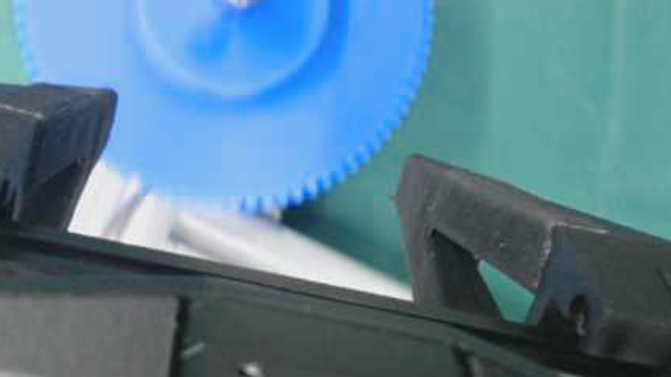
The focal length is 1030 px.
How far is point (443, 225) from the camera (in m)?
0.17
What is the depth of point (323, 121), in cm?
30.0
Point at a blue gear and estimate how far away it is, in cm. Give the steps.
Pixel: (257, 105)
Edge pixels: (16, 13), (432, 13)
Size in the image = 432 − 16 = 416 px
Real size ≈ 12.0 cm
Depth = focal length × real size / size in the image = 1030 × 12.0 / 416 = 29.7 cm
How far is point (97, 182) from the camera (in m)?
0.32
